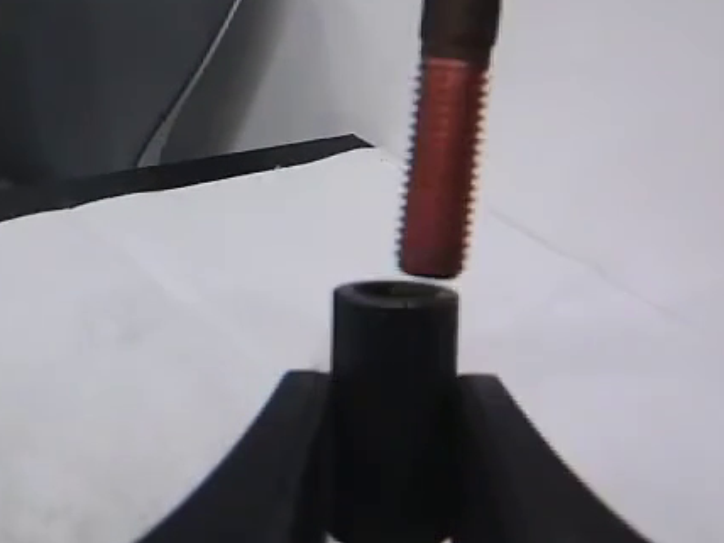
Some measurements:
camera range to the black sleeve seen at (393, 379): 11 cm.
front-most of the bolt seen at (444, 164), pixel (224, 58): The bolt seen at (444, 164).
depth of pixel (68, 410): 47 cm.
